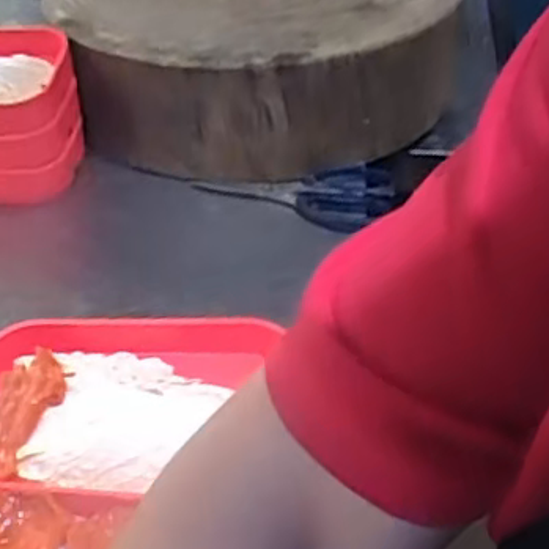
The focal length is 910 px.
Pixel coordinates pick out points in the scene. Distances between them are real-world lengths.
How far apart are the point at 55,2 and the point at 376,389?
67.4 centimetres

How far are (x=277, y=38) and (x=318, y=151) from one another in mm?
101

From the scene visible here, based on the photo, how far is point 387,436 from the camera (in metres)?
0.253

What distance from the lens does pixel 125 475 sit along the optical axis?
0.456 metres

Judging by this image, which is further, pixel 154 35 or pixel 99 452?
pixel 154 35

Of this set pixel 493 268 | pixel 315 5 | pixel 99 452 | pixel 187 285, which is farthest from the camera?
pixel 315 5

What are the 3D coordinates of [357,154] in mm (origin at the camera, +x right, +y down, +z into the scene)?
(73, -105, 827)

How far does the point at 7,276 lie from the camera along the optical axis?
2.363ft

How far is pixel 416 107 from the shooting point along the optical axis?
2.796 feet

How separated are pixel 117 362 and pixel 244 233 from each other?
263 millimetres

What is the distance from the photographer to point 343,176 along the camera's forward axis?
0.814 meters

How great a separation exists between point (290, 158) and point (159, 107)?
0.120 metres

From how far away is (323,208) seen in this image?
78.5cm

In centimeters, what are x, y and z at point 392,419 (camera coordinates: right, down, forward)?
(3.2, 4.0, 25.3)

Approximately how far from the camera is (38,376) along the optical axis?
49.0 centimetres

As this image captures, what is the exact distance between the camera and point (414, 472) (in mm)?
253

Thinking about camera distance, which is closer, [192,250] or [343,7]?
[192,250]

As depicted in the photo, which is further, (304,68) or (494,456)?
(304,68)

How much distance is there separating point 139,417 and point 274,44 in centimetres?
41.7

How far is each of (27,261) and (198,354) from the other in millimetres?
261

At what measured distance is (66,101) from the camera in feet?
2.567

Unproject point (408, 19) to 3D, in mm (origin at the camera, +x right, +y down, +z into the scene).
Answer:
(114, -219, 825)

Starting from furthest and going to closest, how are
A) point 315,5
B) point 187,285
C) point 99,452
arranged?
point 315,5 > point 187,285 > point 99,452
